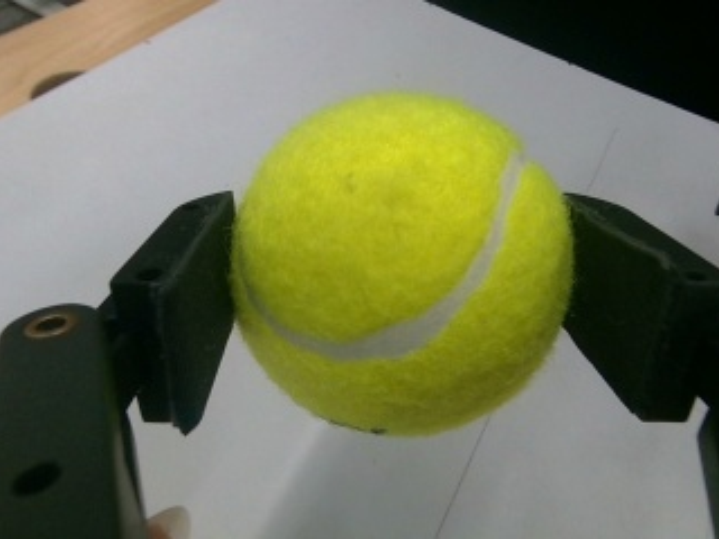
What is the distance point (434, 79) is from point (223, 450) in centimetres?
28.3

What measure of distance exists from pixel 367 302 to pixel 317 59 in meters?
0.308

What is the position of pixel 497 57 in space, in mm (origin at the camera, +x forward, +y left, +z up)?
(376, -108, 165)

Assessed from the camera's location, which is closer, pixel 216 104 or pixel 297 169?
pixel 297 169

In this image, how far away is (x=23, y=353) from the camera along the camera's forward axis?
6.6cm

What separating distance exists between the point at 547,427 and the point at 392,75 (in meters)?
0.254

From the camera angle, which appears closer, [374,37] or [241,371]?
[241,371]

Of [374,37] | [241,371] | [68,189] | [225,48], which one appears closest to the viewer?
[241,371]

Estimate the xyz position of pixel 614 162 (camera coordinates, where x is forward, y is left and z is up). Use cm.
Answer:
(31.8, -16.8, 7.0)

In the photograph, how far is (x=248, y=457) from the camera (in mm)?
179

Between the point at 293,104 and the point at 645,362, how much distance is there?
0.903 ft

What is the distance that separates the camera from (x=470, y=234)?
7.5 centimetres

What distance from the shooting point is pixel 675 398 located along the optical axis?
0.080 meters

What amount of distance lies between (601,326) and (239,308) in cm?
6.9

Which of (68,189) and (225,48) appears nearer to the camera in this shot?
(68,189)

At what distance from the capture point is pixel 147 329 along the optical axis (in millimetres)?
75

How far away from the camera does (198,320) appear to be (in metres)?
0.085

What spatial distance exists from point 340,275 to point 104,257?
18.3 cm

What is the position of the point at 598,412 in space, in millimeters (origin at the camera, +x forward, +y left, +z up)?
(211, -105, -62)

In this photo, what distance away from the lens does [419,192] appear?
0.075m

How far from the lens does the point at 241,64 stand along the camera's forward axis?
32.8 cm

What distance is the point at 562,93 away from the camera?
35.9 centimetres

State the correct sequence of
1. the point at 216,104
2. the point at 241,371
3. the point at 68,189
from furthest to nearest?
the point at 216,104, the point at 68,189, the point at 241,371
